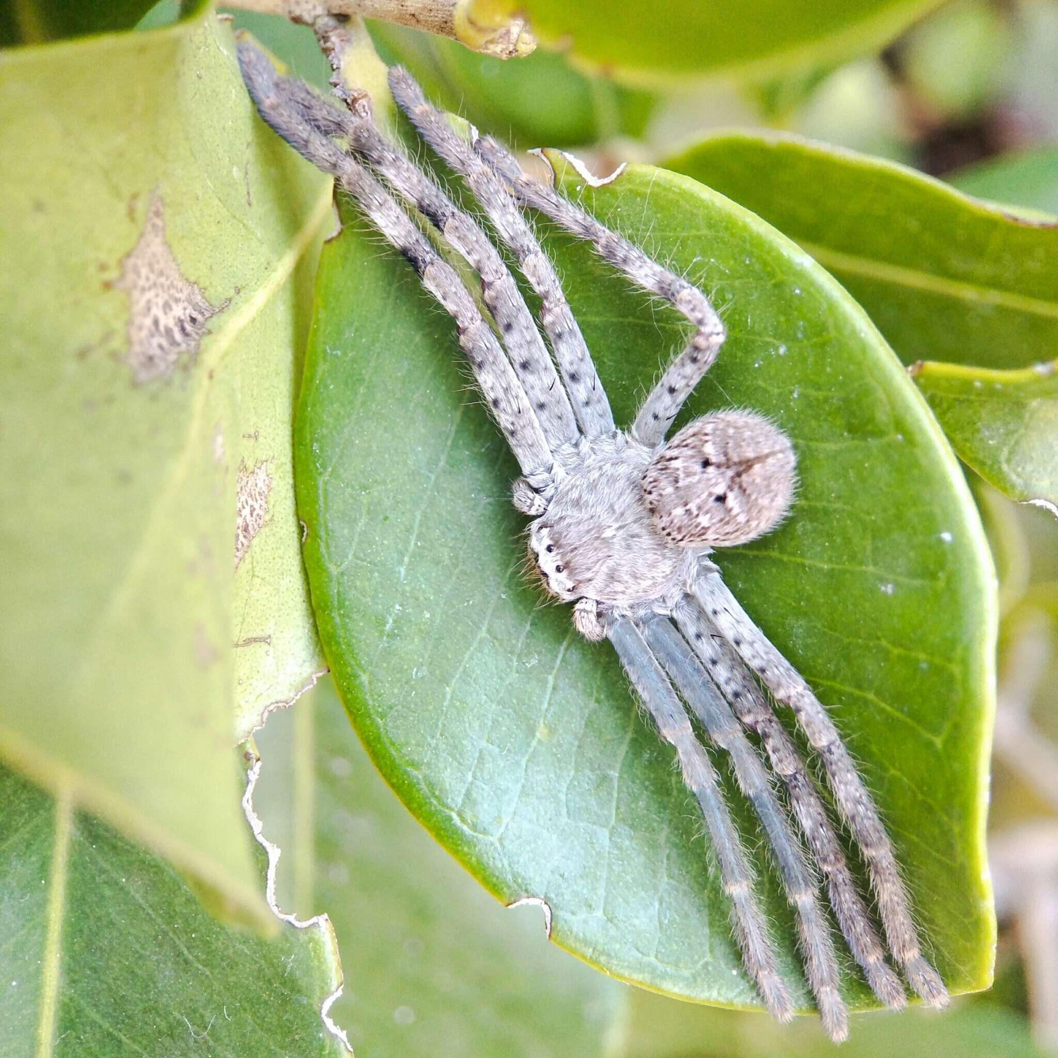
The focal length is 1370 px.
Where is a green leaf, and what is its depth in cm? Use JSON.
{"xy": [568, 700], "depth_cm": 9.9}
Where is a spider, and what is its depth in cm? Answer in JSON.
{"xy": [638, 522], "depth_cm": 10.9}
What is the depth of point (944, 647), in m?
0.086
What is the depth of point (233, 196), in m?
0.091
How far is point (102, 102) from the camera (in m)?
0.080
